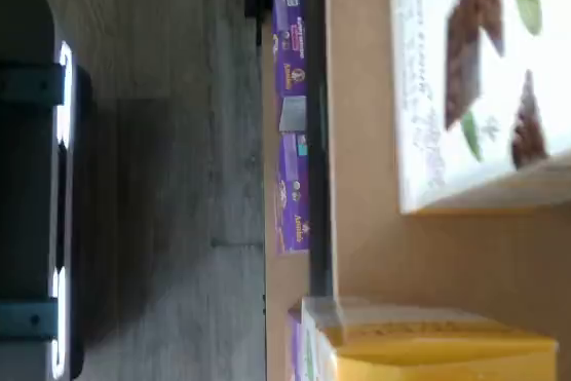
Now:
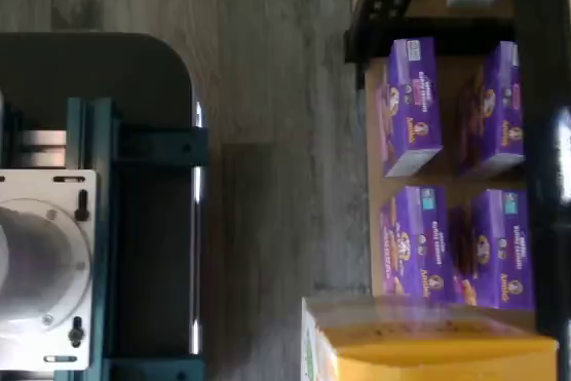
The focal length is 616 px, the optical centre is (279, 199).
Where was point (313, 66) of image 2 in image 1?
[213, 20]
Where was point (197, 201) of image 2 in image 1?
[65, 145]
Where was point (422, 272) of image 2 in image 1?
[296, 218]
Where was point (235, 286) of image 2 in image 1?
[130, 243]
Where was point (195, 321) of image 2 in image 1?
[61, 268]
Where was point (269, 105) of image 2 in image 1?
[167, 59]
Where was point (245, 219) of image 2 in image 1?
[141, 175]
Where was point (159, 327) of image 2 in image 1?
[17, 271]
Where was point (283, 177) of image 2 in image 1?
[181, 132]
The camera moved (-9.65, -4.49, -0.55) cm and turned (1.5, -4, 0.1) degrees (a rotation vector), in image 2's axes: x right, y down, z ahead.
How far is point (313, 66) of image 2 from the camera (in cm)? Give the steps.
Match in image 1: (213, 20)
Lens distortion: small
Corrected for the turn = (213, 20) rotated by (-1.5, 4, -0.1) degrees = (256, 38)
Shift in x = 256 - 313 = -57 px
Pixels from centre = 256 - 279 = -23 px
Depth = (focal length · move right - pixels from centre · move ahead) / shift = (616 · (-9.65) - (-23) · (-0.55)) / (-57) = (-5944.4 - 12.65) / (-57) = -5957.05 / (-57) = 104.5 cm
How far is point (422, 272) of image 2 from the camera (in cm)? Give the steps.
Match in image 1: (296, 218)
Lens distortion: small
Corrected for the turn = (296, 218) rotated by (-1.5, 4, -0.1) degrees = (339, 234)
Shift in x = 339 - 422 = -83 px
Pixels from centre = 339 - 279 = 60 px
Depth = (focal length · move right - pixels from centre · move ahead) / shift = (616 · (-9.65) - 60 · (-0.55)) / (-83) = (-5944.4 - (-33)) / (-83) = -5911.4 / (-83) = 71.2 cm
